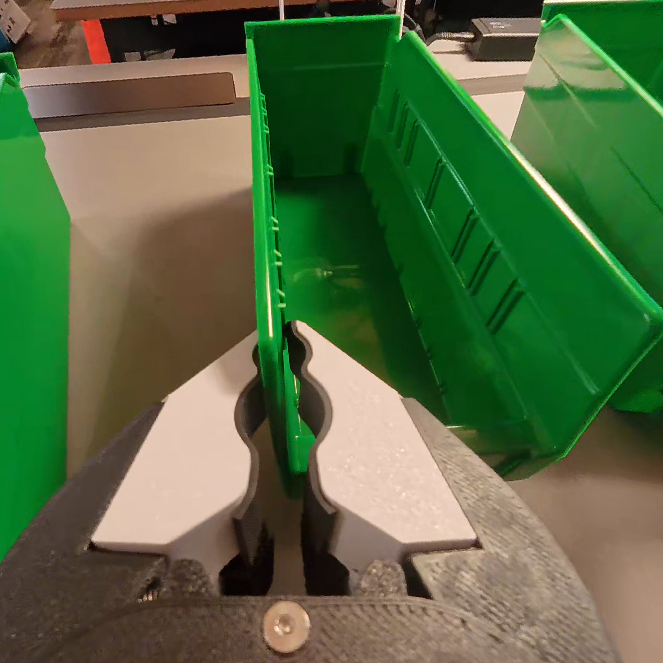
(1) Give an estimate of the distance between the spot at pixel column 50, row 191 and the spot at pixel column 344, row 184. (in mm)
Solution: 217 mm
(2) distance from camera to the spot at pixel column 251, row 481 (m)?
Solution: 0.071 m
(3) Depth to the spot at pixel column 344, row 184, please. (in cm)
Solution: 33.7 cm
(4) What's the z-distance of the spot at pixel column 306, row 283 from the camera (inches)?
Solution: 10.1 in
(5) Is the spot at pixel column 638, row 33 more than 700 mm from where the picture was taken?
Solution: Nope
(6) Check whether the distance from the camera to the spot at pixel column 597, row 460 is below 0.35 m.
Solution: Yep
